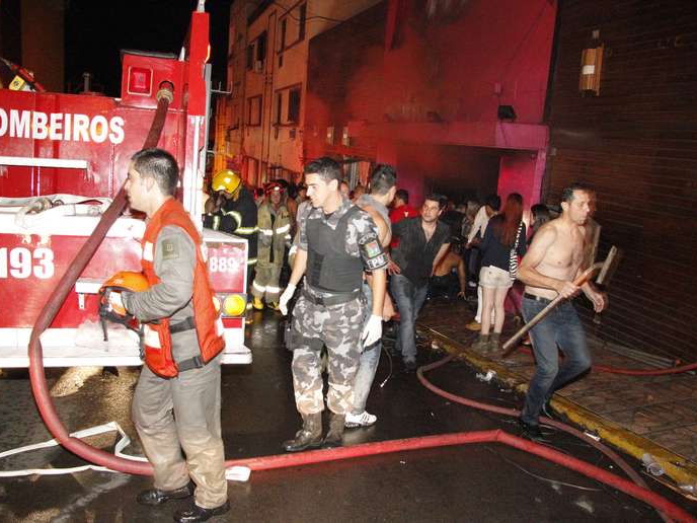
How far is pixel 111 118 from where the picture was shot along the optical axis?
4.22 metres

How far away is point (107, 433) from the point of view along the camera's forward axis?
4.36 metres

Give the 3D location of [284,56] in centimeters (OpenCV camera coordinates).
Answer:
(-291, -928, 2606)

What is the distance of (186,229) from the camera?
303cm

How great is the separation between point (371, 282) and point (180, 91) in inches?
82.6

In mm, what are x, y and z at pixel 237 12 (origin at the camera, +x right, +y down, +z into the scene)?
(-7408, -16597, 38406)

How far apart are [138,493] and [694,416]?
16.5 ft

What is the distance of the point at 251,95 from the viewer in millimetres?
32751

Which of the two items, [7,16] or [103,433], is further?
[7,16]

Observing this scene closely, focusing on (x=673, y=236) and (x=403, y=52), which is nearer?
(x=673, y=236)

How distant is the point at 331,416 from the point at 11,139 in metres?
3.07

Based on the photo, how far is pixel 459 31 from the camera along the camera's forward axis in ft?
38.6

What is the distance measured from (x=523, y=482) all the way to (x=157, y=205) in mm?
3119

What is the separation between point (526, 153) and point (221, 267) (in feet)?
23.1

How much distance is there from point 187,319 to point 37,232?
128 cm

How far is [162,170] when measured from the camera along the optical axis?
307cm

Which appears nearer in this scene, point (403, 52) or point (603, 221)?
point (603, 221)

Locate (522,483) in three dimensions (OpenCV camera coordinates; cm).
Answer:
(123, 157, 411)

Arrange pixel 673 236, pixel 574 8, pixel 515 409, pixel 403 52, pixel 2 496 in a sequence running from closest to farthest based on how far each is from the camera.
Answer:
1. pixel 2 496
2. pixel 515 409
3. pixel 673 236
4. pixel 574 8
5. pixel 403 52

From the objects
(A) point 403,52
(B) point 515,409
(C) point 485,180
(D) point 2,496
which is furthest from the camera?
(A) point 403,52

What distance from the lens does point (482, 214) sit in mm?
9360

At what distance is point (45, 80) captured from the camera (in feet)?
65.4

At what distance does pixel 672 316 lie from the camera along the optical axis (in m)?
7.16
